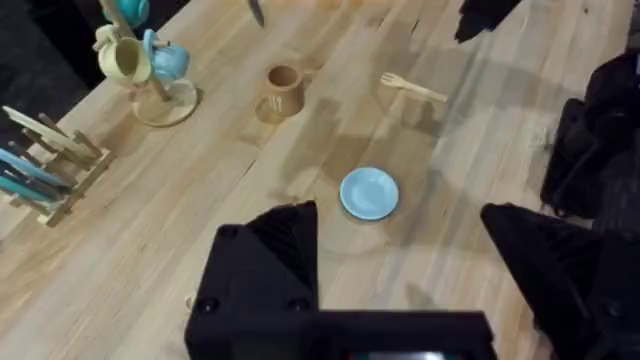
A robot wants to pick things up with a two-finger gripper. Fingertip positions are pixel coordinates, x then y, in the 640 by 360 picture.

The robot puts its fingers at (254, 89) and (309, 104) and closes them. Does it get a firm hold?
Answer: Yes

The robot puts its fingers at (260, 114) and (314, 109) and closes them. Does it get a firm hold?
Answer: No

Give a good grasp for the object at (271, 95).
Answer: [[259, 93], [310, 87]]

